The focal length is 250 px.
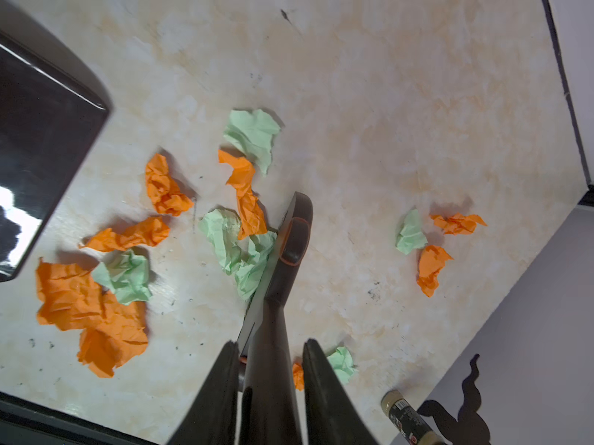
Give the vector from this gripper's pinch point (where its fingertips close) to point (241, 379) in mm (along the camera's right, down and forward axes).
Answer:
(-13, 16, 12)

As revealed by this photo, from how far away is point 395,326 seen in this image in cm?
40.1

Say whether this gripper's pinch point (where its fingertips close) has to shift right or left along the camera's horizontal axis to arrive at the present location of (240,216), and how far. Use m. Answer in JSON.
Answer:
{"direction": "left", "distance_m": 0.047}

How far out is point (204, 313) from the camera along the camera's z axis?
26.6 centimetres

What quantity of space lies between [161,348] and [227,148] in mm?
208

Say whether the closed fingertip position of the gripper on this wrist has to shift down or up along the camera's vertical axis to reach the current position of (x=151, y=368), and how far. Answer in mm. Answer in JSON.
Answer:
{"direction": "down", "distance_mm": 99}

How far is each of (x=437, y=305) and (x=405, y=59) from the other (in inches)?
13.39

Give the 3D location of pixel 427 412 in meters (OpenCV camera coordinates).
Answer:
(0.252, 0.349, 0.540)

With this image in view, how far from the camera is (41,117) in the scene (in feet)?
0.540

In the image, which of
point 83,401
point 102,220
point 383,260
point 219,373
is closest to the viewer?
point 219,373

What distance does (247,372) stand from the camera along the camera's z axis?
0.081 meters

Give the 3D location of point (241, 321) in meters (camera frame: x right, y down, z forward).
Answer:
(-0.066, 0.106, 0.287)

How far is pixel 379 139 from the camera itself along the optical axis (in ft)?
0.983

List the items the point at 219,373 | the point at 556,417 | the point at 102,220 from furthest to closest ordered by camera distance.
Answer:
the point at 556,417 > the point at 102,220 > the point at 219,373

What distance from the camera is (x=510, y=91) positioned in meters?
0.368

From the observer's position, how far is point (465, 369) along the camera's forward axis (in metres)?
0.543

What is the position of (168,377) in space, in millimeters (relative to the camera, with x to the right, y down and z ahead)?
(-143, 160, 269)

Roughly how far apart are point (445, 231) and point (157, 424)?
0.432 metres

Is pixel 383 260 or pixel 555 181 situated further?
pixel 555 181

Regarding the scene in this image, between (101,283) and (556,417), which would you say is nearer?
(101,283)

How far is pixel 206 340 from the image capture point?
0.276 meters

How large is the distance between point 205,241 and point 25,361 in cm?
18.7

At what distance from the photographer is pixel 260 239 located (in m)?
0.260

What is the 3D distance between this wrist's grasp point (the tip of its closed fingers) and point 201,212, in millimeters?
172

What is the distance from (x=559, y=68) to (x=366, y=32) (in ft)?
1.114

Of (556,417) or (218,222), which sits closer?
(218,222)

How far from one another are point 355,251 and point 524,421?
0.416m
